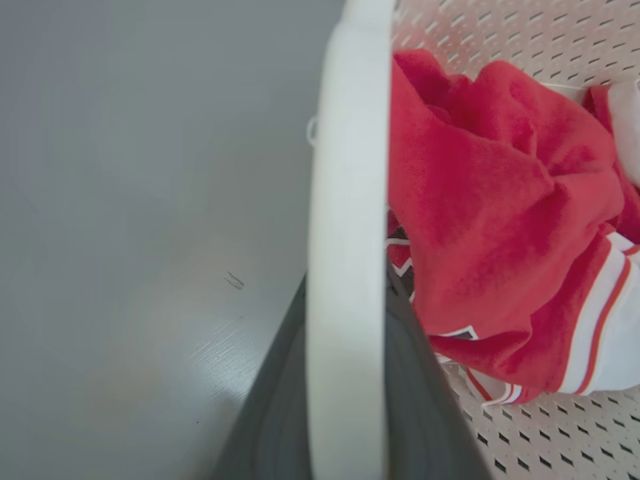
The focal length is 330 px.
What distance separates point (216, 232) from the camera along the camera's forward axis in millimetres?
221

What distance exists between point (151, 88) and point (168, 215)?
3.20 inches

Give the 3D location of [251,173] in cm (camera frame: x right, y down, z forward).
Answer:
(-4.5, -4.5, 22.0)

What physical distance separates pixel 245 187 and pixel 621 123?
0.699ft

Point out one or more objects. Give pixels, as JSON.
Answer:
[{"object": "white side handle", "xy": [347, 167]}]

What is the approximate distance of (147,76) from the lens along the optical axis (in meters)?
0.21

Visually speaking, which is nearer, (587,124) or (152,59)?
(587,124)

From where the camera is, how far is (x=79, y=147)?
0.21 metres

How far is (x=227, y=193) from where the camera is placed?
0.22 meters

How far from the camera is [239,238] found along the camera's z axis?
0.735 ft

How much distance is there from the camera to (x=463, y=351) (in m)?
0.14

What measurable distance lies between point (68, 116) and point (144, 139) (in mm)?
52

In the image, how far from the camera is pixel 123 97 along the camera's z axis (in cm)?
20.8

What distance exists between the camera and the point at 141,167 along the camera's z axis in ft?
0.69

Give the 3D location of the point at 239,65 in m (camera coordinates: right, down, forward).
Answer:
(-0.053, -0.115, 0.213)

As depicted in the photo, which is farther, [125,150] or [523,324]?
[125,150]

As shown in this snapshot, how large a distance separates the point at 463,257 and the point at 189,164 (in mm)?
181
